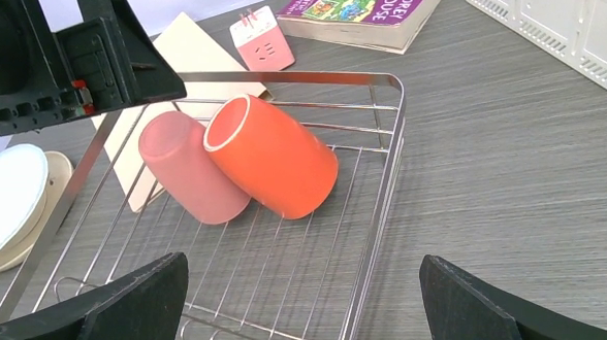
### Quick check: is the dish rack at (279, 285) left or right of the hand in the frame? Return JSON.
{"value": "left"}

### which direction does the orange cup at (277, 161) need to go to line up with the gripper, right or left as seen in the picture? Return JSON.
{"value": "right"}

### The pink cup at (173, 151) doesn't move. Which way, right or left, does the orange cup at (277, 161) need to travel in the image to reach it? Return JSON.
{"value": "left"}

### Assuming the pink cup at (173, 151) stays put, should the dish rack at (279, 285) be carried down or up in the picture to reach it? Return JSON.
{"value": "up"}

### To be placed on the orange cup at (277, 161), does the dish rack at (279, 285) have to go down or up in the frame? Return JSON.
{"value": "up"}

### Does 9 cm of forward motion overshoot the orange cup at (277, 161), in terms of where the gripper's fingertips end up? Return JSON.
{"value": false}

